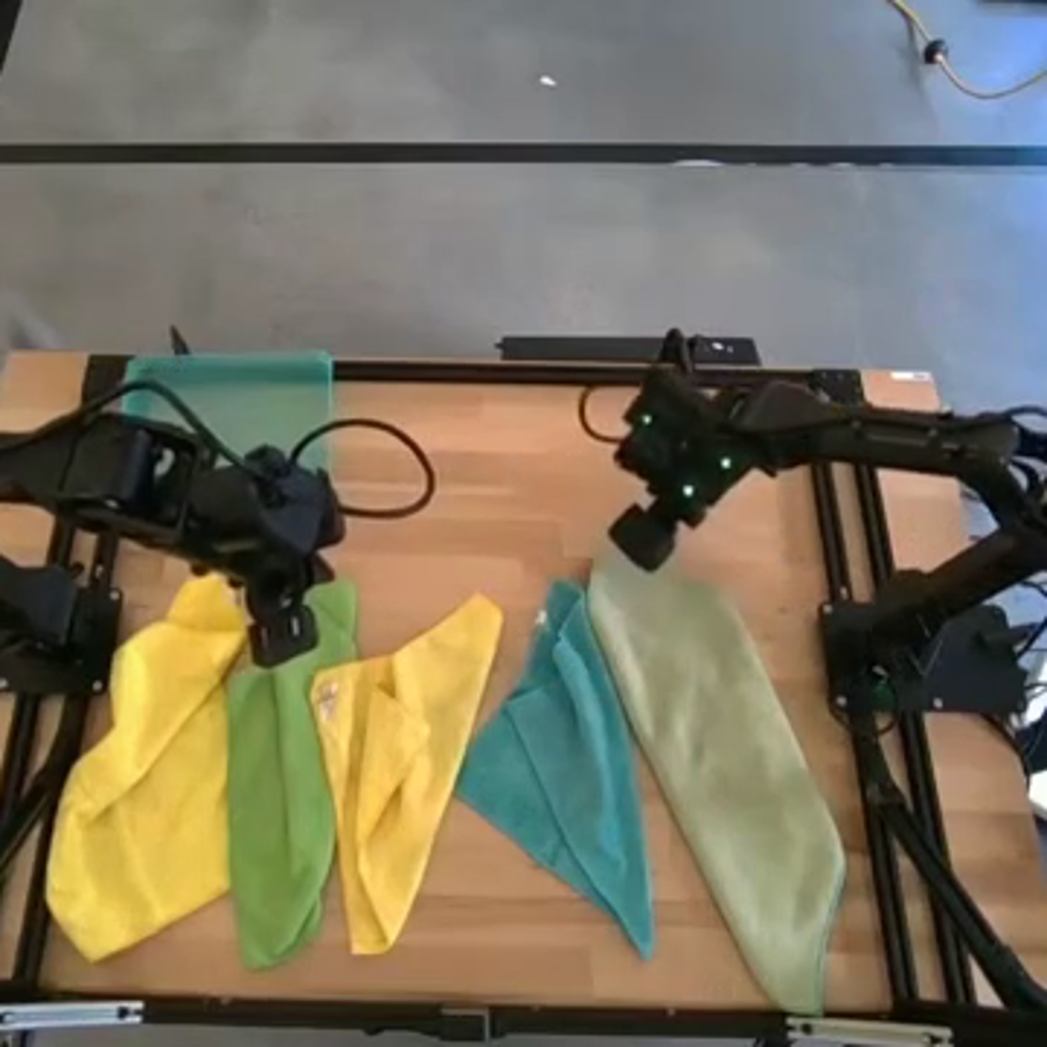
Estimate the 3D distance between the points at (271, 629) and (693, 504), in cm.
46.1
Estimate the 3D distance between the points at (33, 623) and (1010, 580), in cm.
88.2
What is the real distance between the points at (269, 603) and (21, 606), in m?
0.313
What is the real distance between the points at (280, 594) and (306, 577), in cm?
2.5
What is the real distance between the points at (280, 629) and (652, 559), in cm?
40.2
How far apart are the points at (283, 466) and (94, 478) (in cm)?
11.9
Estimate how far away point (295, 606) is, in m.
0.706
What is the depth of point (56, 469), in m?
0.592
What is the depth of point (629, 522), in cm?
93.1
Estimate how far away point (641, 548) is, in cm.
92.6
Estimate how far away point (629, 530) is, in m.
0.927
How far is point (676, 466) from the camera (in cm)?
92.9
